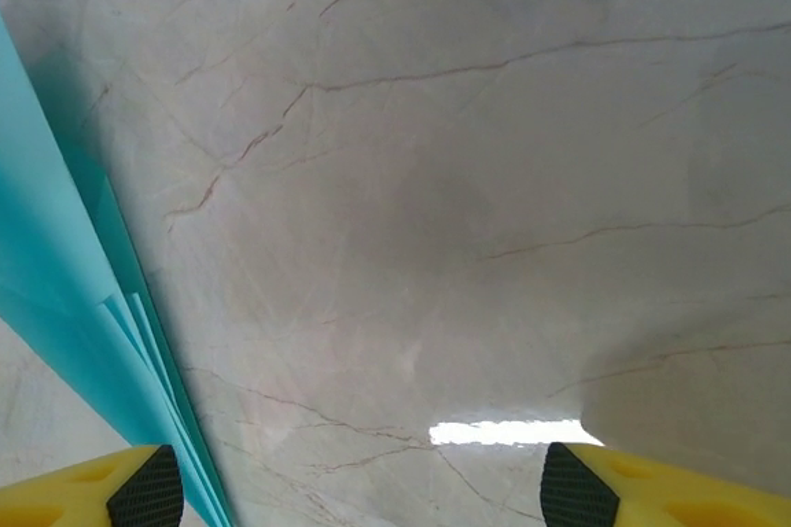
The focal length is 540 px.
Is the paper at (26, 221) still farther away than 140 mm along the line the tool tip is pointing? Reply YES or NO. NO
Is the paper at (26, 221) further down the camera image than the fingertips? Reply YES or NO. NO
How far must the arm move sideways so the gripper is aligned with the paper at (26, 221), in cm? left 11.1 cm
